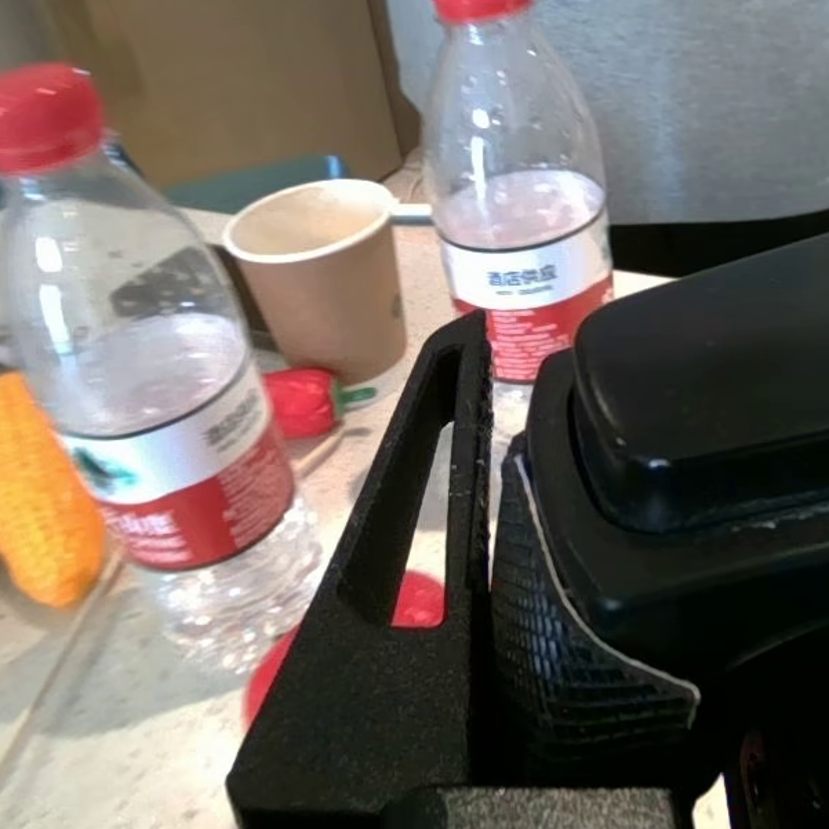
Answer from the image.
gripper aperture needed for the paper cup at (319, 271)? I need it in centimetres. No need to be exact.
Just about 7 centimetres.
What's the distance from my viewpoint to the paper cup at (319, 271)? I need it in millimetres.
About 396 millimetres.
